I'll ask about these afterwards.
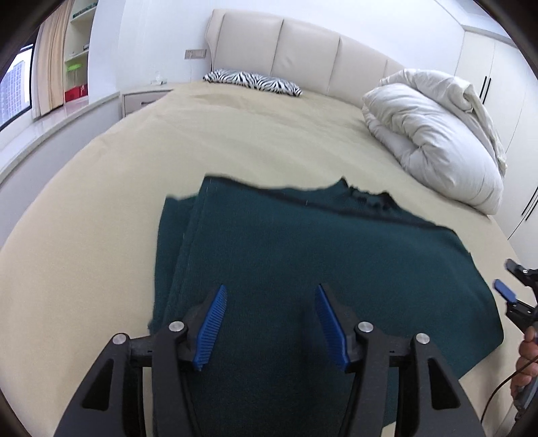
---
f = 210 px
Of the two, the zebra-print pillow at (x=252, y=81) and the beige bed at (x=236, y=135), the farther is the zebra-print pillow.
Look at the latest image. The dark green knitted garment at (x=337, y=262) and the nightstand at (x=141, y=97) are 176.3 cm apart.
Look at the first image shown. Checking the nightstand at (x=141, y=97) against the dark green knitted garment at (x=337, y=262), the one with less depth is the dark green knitted garment.
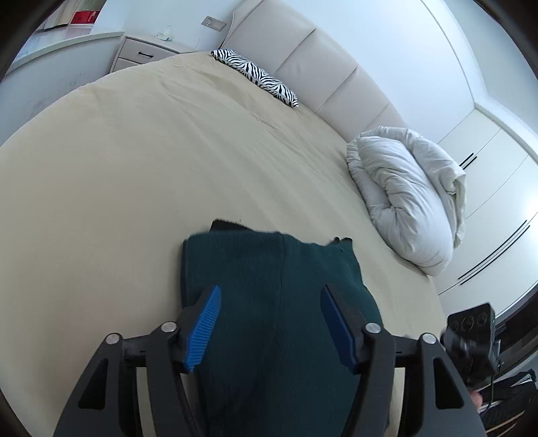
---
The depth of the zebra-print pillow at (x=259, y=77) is 95.9 cm.
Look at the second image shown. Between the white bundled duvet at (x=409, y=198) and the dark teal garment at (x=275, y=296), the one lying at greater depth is the white bundled duvet.
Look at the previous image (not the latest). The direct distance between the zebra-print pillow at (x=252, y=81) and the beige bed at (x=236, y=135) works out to 98.2 cm.
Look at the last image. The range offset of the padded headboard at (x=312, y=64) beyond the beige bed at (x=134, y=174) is 103.1 cm.
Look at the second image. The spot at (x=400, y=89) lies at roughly 131.6 cm from the camera.
